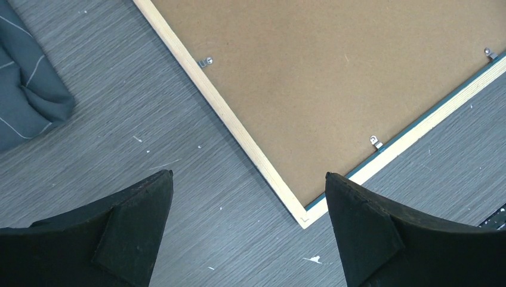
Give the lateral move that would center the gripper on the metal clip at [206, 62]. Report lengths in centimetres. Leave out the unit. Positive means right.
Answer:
-4.7
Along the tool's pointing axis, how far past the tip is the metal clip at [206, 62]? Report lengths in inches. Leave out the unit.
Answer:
6.4
